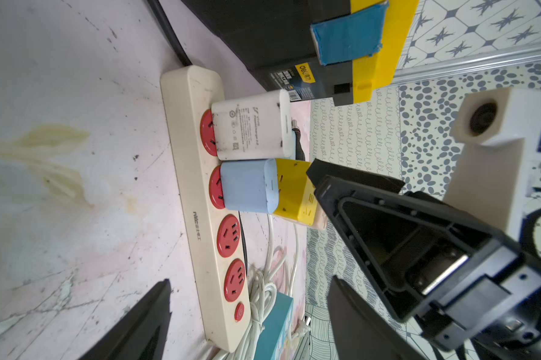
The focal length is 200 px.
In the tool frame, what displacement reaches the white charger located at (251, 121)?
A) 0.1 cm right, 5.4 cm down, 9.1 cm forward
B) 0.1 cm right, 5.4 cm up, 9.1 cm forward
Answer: B
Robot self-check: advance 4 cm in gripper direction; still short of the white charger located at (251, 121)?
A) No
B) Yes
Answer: B
